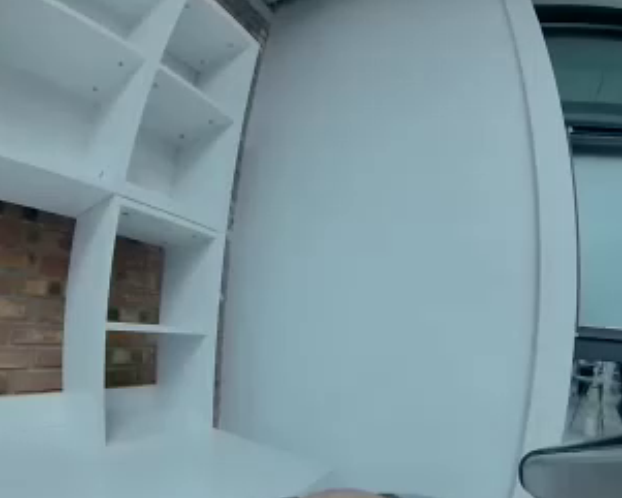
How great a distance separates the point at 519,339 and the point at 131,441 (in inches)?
37.23

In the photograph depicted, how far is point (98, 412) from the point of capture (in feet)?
1.571

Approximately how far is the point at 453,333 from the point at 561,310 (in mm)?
284

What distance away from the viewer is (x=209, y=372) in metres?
0.726

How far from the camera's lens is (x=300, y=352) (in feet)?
3.115

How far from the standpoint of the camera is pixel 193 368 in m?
0.730

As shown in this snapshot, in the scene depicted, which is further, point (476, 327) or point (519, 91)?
point (519, 91)

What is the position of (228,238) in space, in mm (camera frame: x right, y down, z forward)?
(-321, -47, 1239)

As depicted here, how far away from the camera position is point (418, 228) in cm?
88.6

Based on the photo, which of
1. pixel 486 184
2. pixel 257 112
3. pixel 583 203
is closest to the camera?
pixel 486 184

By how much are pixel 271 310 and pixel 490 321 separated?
0.683 metres

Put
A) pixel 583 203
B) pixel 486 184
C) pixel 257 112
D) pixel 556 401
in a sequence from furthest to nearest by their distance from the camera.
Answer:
1. pixel 257 112
2. pixel 583 203
3. pixel 486 184
4. pixel 556 401

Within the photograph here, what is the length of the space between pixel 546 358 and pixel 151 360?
113.8cm

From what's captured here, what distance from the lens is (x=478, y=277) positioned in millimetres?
768

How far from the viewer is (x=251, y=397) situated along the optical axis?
99.2 cm

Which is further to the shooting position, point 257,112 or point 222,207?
point 257,112

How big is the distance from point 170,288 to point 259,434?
578mm

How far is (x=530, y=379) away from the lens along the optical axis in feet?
2.053

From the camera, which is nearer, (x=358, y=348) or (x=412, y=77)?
(x=358, y=348)

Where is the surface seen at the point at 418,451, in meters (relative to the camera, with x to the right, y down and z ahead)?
(0.298, 0.535, 0.691)

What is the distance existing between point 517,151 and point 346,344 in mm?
748

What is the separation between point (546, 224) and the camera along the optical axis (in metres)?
0.722

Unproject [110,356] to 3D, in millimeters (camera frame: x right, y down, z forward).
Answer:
(-586, 274, 783)
